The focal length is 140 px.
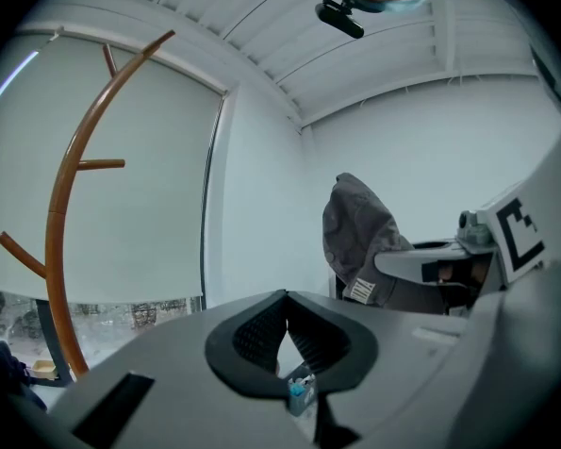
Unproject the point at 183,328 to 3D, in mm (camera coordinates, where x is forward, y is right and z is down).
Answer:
(55, -49, 53)

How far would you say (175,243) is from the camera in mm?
684

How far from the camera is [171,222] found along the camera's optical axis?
67.9cm

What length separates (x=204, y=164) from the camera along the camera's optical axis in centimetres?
86.3

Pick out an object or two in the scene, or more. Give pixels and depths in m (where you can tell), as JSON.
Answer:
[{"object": "coat stand", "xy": [62, 225]}, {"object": "bag", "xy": [359, 235], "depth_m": 0.186}]

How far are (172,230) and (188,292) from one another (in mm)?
363

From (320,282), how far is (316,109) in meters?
1.980

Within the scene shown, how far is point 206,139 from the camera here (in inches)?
34.70

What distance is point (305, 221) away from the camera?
1.352m

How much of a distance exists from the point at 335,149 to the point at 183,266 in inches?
68.99

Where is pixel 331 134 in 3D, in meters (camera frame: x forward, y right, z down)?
(1.471, 0.606, -1.072)

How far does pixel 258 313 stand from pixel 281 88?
198.7 cm

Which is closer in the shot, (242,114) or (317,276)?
(242,114)

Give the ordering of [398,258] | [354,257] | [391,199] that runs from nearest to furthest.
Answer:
[398,258], [354,257], [391,199]

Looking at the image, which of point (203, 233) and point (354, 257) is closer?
point (354, 257)

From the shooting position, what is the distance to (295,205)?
126.2 cm

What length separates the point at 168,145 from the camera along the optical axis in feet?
2.220

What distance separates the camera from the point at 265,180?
99.9 cm
